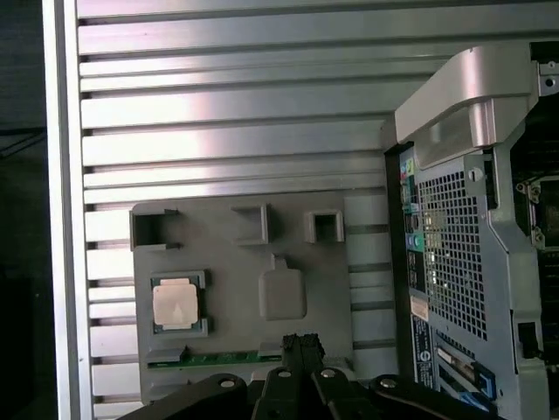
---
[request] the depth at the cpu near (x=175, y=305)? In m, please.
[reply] 0.337
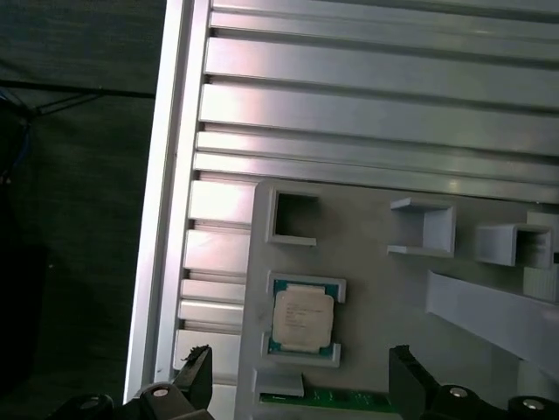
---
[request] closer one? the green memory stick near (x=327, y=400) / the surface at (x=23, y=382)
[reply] green memory stick near (x=327, y=400)
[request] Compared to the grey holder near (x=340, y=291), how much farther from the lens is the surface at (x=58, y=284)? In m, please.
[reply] 0.834
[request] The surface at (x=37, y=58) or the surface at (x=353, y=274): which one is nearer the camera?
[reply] surface at (x=353, y=274)
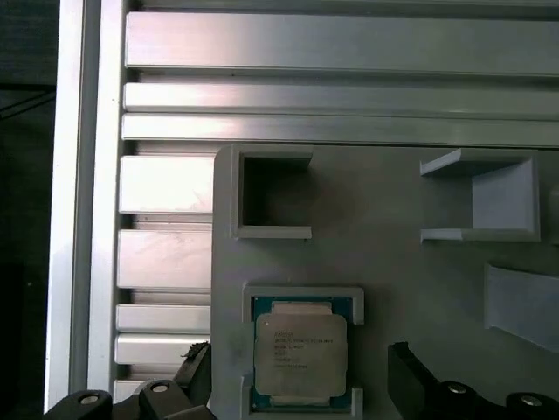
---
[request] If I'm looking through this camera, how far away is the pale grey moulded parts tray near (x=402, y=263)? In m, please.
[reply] 0.178
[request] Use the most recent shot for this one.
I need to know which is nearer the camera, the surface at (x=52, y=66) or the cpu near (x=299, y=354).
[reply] cpu near (x=299, y=354)
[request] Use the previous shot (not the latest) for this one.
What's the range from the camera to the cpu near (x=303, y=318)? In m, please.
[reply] 0.253
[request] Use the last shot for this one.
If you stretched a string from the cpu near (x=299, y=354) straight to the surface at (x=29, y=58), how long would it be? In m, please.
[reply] 1.290
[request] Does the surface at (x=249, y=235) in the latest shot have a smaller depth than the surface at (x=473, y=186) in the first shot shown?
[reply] Yes
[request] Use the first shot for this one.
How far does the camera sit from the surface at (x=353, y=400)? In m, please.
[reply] 0.096
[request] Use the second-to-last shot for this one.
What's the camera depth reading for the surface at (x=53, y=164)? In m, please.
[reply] 1.117
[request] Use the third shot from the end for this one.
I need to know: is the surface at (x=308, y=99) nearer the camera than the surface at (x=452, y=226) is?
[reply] No
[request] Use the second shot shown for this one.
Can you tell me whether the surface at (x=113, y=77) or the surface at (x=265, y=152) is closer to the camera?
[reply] surface at (x=265, y=152)
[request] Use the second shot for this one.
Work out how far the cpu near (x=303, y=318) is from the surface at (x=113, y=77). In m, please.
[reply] 1.176
